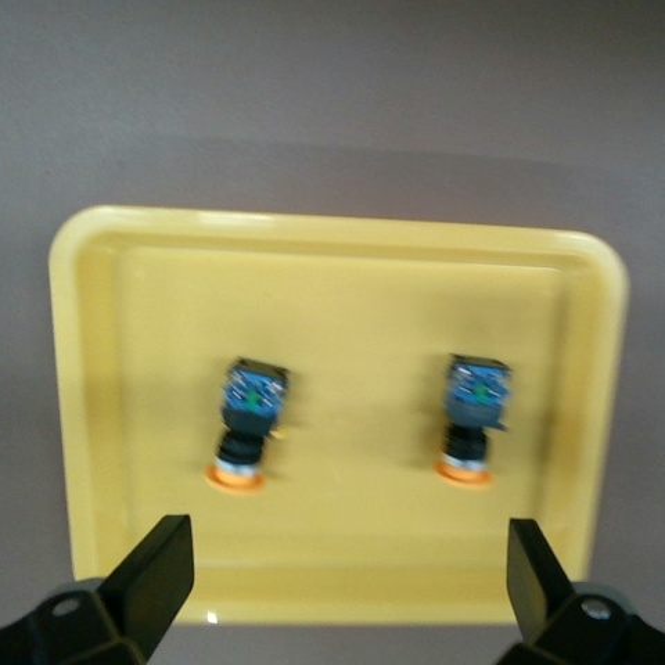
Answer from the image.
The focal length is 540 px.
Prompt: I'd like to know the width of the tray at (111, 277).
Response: 0.339 m

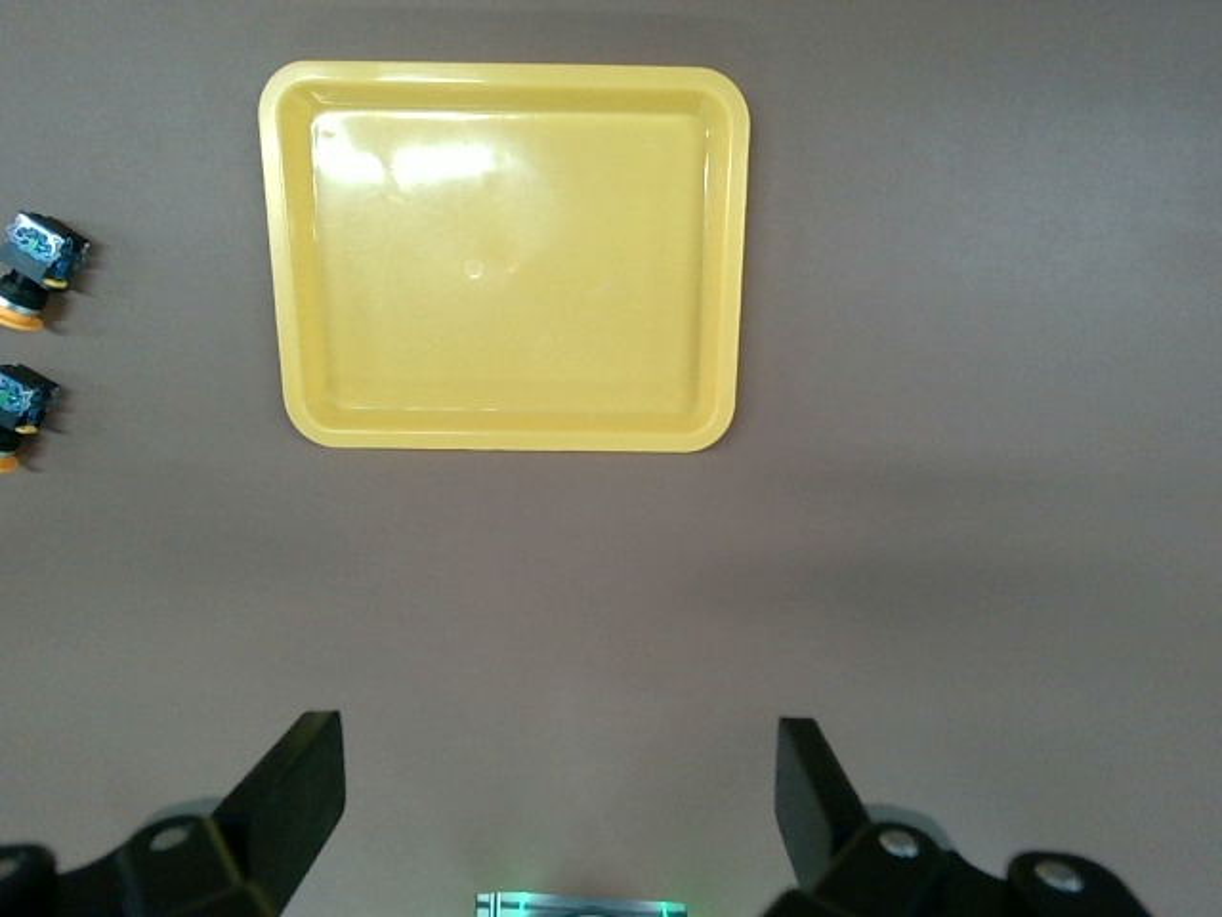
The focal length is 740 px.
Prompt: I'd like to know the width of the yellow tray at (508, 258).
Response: 0.337 m

